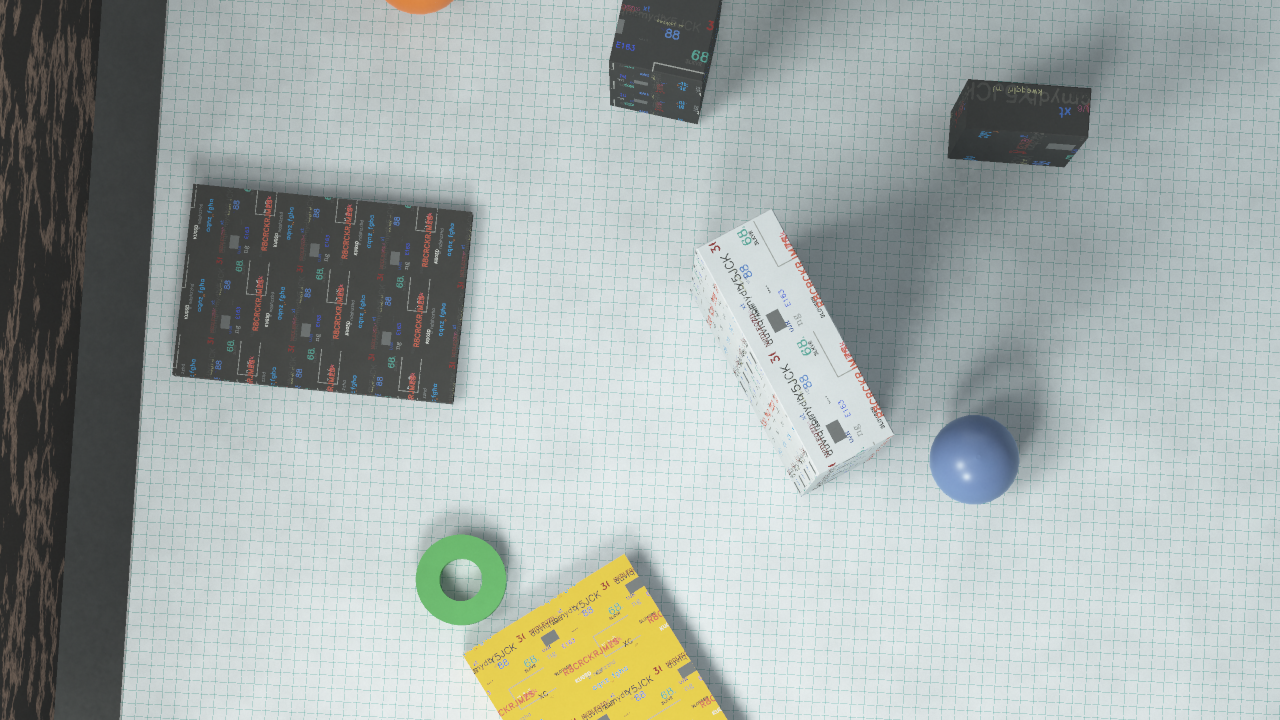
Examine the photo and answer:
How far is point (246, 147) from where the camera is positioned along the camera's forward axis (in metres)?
3.13

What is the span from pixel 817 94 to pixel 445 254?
307 mm

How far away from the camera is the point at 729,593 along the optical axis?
3.10 meters

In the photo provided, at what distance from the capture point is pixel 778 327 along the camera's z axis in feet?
9.25

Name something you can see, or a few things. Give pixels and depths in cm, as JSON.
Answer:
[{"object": "book", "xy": [323, 294], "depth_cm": 310.0}]

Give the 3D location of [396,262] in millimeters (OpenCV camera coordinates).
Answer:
(-183, -73, 3102)

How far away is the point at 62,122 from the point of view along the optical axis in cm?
367.4

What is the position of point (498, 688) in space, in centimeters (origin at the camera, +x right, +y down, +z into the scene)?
(-10.5, 24.4, 307.2)

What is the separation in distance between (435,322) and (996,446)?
0.43m

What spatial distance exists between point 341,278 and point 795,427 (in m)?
0.45

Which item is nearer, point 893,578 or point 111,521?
point 893,578

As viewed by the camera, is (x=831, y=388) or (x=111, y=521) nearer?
(x=831, y=388)

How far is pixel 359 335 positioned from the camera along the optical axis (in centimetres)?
309.8

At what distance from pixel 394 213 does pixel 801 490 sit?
0.37 m

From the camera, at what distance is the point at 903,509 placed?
122.25 inches

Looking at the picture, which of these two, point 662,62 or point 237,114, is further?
point 237,114

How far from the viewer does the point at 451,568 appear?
3101 millimetres

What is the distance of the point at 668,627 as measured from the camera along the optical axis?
3.08 meters
